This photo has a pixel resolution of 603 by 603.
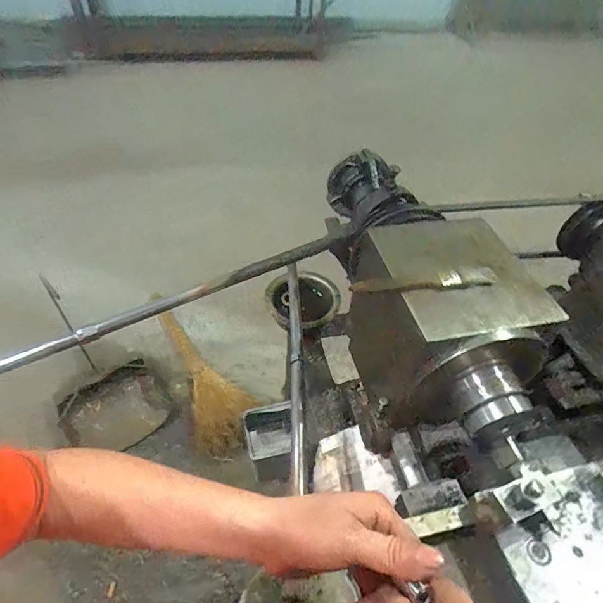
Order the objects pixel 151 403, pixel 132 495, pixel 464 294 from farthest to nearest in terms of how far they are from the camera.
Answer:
pixel 151 403 → pixel 464 294 → pixel 132 495

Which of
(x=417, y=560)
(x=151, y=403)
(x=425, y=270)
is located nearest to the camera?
(x=417, y=560)

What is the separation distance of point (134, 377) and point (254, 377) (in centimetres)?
41.4

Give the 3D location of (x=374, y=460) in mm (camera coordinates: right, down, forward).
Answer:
(102, 221, 579)

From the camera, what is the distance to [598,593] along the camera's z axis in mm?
339

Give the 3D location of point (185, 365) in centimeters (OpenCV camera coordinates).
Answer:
(-41.5, 23.1, 149.4)

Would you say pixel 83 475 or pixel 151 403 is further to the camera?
pixel 151 403

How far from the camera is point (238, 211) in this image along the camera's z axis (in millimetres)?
1245

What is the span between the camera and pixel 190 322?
1.70m

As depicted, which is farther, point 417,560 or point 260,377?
point 260,377

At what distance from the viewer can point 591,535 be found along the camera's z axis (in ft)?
1.21

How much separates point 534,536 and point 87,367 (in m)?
1.39

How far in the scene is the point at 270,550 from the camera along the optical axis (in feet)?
0.90

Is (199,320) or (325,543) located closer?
(325,543)

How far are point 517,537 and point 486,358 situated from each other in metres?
0.16

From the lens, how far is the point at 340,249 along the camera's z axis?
60.0 centimetres

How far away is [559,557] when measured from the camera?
0.36 metres

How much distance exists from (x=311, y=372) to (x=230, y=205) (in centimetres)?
65.8

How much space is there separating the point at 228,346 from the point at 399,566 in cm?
150.7

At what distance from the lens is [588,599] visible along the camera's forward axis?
1.103 feet

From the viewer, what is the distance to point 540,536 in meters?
0.37

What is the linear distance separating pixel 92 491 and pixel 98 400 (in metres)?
1.22

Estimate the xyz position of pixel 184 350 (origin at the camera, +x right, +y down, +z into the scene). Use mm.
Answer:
(-427, 179, 1515)
